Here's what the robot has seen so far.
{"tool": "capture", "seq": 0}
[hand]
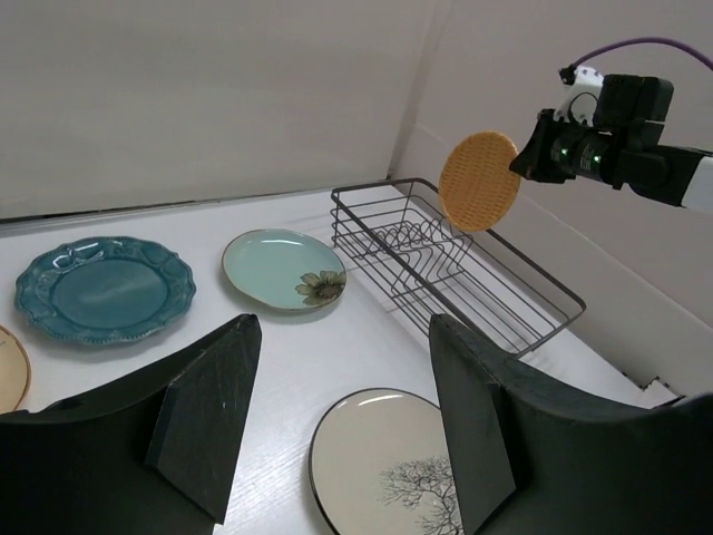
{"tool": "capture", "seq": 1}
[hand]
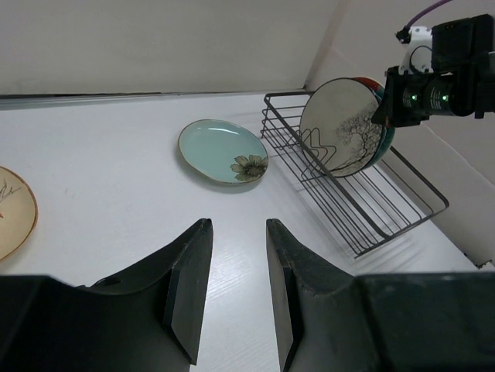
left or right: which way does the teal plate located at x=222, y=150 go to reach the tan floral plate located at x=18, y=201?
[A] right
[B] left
B
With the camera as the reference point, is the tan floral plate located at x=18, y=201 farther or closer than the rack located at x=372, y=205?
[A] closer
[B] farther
A
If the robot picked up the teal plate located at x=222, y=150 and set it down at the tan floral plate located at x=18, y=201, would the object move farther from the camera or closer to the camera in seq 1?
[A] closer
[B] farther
A
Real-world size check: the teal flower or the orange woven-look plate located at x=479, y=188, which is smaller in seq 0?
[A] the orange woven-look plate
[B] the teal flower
B
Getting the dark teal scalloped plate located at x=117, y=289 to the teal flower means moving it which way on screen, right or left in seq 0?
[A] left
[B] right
B
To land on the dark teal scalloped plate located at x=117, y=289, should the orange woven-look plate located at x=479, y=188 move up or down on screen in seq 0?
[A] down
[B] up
A
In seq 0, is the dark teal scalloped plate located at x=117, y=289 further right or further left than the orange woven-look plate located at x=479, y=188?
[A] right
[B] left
B
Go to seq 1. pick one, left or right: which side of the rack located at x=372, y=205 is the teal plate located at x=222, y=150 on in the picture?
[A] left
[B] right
A
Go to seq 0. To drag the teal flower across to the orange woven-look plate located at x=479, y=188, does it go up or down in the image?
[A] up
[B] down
A
